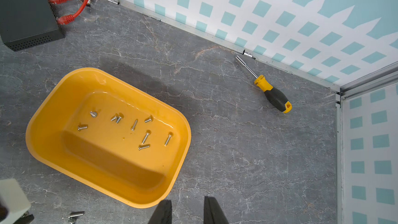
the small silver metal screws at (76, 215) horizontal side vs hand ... Left
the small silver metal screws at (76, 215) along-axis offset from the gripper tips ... 116 mm
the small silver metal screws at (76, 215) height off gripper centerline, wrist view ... Down by 173 mm
